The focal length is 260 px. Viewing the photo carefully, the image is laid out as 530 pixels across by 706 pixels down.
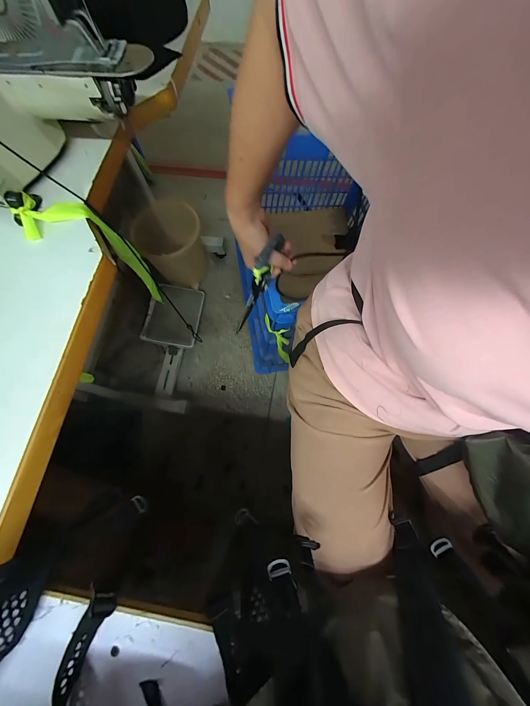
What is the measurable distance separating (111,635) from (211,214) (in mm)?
1677

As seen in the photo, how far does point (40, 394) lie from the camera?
74.1 centimetres

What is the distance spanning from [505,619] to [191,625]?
1.039 ft

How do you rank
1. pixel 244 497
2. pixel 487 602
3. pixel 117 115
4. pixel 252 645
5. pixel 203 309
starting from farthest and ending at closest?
1. pixel 203 309
2. pixel 244 497
3. pixel 117 115
4. pixel 487 602
5. pixel 252 645

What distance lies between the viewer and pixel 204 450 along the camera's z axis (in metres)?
1.02

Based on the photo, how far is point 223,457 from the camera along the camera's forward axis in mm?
1039

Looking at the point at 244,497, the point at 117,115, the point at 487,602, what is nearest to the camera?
the point at 487,602

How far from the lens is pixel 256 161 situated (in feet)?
1.05

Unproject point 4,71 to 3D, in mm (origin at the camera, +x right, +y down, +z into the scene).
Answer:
(-326, -353, 329)

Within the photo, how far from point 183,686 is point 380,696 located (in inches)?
7.04

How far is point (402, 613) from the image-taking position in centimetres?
25.6

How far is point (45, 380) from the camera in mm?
756

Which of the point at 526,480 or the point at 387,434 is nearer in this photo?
the point at 526,480

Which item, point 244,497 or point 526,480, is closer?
point 526,480

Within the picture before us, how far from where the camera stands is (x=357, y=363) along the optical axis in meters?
0.35

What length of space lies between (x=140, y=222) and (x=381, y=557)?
4.181ft

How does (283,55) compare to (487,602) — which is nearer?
(283,55)

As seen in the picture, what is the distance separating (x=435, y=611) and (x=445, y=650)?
2.7cm

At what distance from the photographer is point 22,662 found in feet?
0.84

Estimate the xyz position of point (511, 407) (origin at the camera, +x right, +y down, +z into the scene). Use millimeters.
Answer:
(171, 38, 183)

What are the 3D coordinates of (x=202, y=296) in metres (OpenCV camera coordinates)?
(-0.283, -0.255, 1.180)

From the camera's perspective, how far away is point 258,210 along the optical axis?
393 millimetres

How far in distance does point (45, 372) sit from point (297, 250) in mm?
1163
